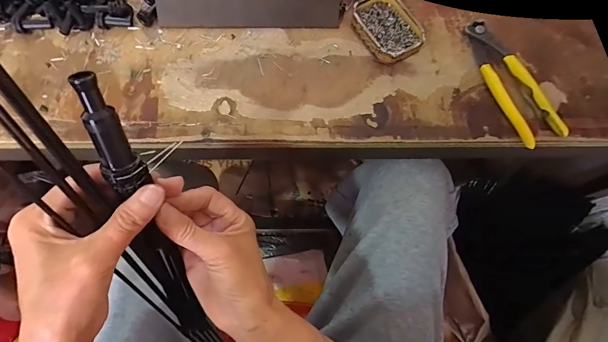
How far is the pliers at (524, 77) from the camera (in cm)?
39.6
